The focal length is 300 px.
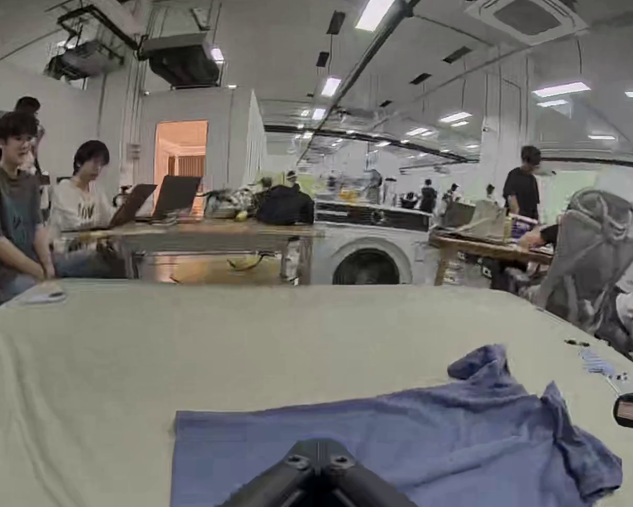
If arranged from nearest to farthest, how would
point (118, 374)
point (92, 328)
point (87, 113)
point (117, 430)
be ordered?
point (117, 430)
point (118, 374)
point (92, 328)
point (87, 113)

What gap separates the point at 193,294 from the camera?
85.5cm

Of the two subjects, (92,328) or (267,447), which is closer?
(267,447)

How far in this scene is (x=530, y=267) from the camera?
143.7cm

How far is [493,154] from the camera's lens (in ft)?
18.992

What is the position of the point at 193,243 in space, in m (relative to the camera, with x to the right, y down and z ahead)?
(-0.486, -0.054, 1.126)

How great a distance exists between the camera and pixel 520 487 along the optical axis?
230 millimetres

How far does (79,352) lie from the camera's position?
0.449 meters

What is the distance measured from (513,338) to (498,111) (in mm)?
6923

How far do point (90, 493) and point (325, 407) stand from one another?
339mm

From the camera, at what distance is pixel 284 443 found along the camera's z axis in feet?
1.047

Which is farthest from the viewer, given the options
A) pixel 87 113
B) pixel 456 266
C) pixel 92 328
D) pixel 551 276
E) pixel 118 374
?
pixel 87 113

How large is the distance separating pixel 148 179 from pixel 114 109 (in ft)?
5.507

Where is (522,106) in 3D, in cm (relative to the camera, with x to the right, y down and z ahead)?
(462.9, -363.4, 536.0)

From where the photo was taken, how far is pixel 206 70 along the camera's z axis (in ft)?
15.729

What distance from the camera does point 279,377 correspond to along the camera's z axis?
47.4 cm

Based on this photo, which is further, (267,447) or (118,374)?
(118,374)

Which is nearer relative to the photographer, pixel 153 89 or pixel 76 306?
pixel 76 306

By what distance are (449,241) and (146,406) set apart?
1.462 m

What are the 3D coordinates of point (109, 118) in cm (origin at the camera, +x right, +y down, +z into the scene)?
(-389.7, -281.7, 455.3)

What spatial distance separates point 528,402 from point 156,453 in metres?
0.574

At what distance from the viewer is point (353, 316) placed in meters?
0.781

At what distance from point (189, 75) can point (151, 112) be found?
1.185 m
